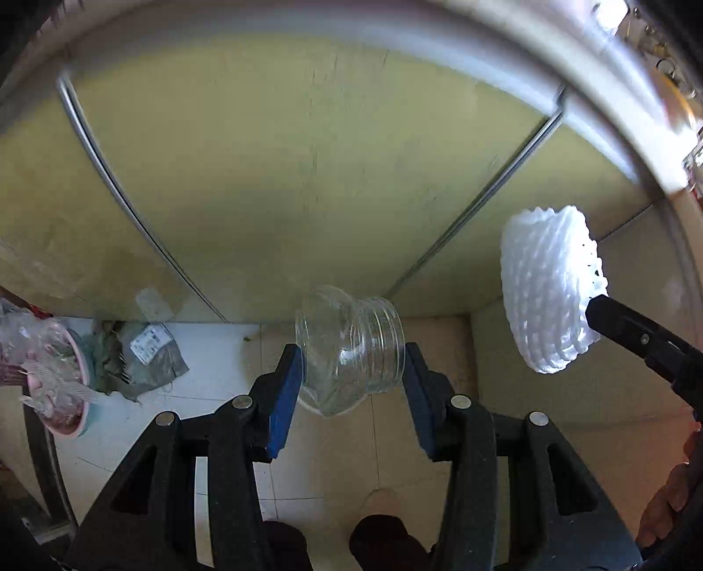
1. Where along the depth axis is the tiled floor at (211,374), counting from the camera?
About 23.9 in.
